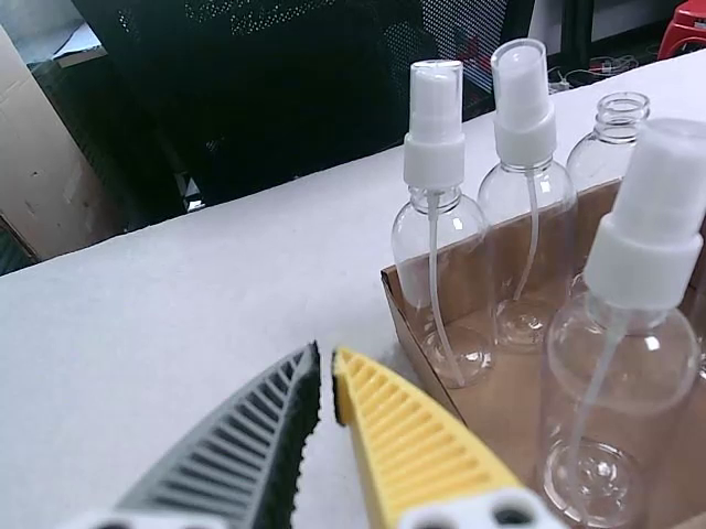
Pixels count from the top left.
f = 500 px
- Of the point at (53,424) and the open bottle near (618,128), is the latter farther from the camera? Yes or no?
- no
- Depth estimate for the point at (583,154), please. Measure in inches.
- about 8.4 inches
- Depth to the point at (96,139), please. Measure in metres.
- about 1.467 metres
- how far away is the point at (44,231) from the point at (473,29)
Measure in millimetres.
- about 961 millimetres
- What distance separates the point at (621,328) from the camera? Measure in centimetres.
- about 13.7 centimetres
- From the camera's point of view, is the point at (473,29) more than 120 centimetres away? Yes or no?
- no
